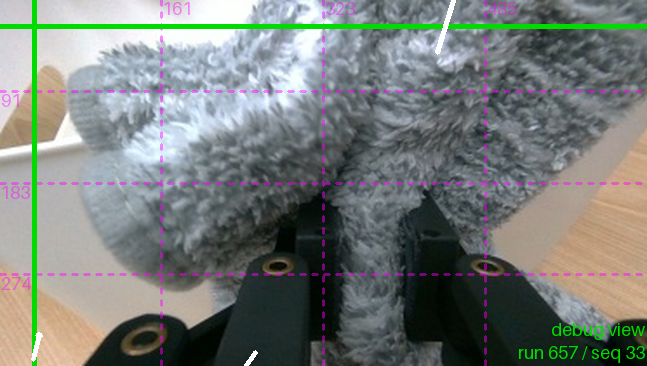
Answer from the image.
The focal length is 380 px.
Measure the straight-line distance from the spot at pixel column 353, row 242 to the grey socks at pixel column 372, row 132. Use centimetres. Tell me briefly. Around 2.4 cm, point to point.
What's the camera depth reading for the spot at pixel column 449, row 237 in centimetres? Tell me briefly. 7.5 cm from the camera.
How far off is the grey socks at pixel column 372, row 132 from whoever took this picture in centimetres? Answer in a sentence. Its depth is about 8.2 cm.
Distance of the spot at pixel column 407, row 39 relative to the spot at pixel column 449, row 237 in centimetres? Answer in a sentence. I get 4.0 cm.
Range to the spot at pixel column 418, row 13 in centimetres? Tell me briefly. Roughly 7.5 cm from the viewpoint.
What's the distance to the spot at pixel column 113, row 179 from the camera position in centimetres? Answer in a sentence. The camera is 7.7 cm from the spot at pixel column 113, row 179.
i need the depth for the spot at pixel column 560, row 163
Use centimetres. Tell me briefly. 8.6 cm.
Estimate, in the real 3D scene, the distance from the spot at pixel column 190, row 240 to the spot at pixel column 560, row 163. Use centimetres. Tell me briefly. approx 8.4 cm
